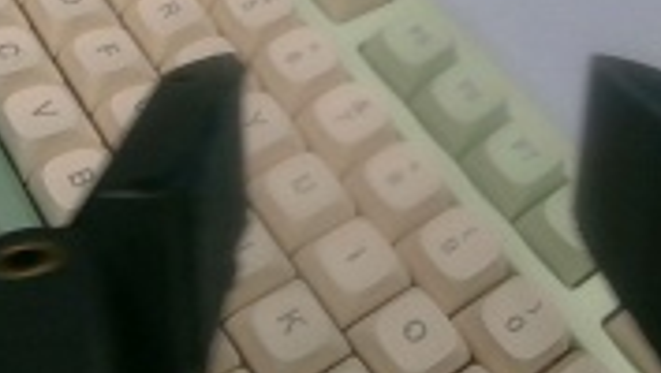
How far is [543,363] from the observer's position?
157 millimetres

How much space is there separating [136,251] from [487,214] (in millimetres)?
116

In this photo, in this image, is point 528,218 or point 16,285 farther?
point 528,218

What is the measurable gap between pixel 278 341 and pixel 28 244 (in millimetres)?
86

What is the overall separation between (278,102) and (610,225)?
10.2 cm

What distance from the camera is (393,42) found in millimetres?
192

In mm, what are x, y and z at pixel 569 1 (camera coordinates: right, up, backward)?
(83, 64, -273)

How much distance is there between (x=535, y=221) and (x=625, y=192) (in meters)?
0.08

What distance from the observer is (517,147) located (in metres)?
0.18

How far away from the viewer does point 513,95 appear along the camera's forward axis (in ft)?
0.62

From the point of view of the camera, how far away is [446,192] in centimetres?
17.3

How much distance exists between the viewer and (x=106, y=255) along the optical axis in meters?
0.07

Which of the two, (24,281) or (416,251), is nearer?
(24,281)

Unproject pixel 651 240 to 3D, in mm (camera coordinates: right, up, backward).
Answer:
(34, -6, -86)

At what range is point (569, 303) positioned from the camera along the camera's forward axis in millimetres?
169

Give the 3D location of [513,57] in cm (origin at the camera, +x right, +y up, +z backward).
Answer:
(5.8, 4.1, -25.1)

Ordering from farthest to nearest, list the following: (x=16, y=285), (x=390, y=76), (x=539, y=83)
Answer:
(x=539, y=83)
(x=390, y=76)
(x=16, y=285)

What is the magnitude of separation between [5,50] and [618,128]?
0.451 ft

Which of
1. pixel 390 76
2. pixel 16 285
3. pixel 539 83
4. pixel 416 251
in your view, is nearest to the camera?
pixel 16 285

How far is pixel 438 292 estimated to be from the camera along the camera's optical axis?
16.3 cm

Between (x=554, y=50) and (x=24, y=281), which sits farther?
(x=554, y=50)

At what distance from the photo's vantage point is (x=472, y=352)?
0.525ft

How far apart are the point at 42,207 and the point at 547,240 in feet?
0.34
